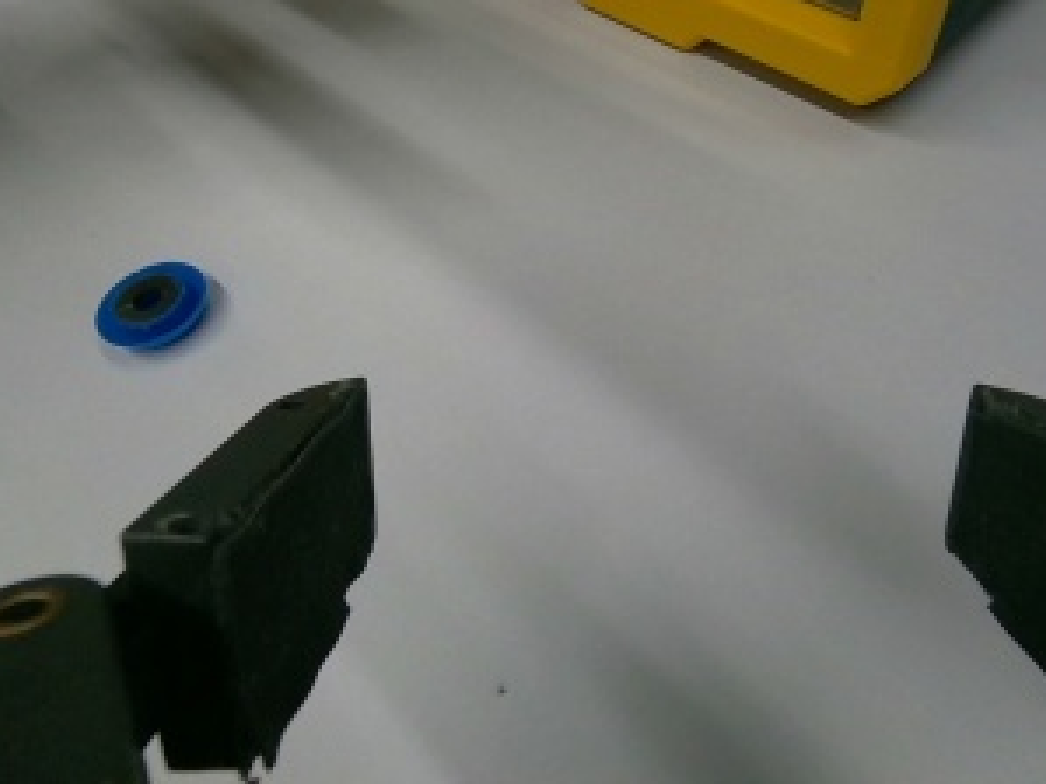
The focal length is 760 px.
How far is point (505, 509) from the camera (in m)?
0.17
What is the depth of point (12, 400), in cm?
19.9
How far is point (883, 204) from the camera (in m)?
0.21
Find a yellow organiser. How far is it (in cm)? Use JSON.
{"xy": [841, 12], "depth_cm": 22.1}
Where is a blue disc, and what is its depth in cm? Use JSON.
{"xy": [152, 309], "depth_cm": 20.2}
